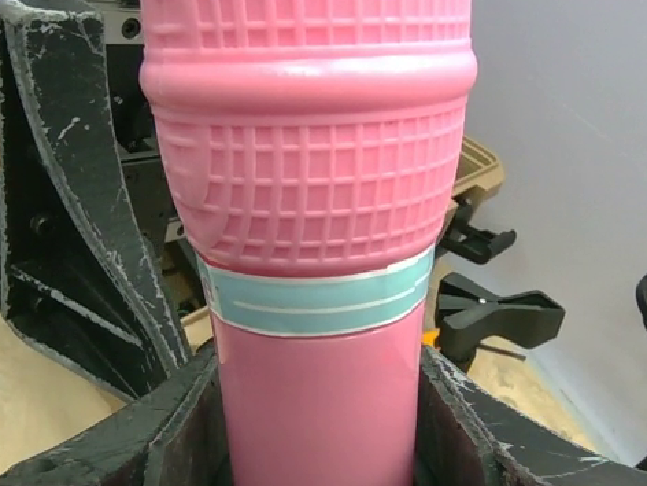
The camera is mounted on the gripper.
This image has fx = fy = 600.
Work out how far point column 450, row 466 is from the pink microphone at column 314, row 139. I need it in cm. 6.2 centimetres
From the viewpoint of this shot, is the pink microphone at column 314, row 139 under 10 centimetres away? Yes
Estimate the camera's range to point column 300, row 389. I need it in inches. 3.4 inches
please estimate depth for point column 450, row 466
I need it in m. 0.100 metres
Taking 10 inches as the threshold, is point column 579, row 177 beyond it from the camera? Yes
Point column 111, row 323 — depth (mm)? 167 millimetres
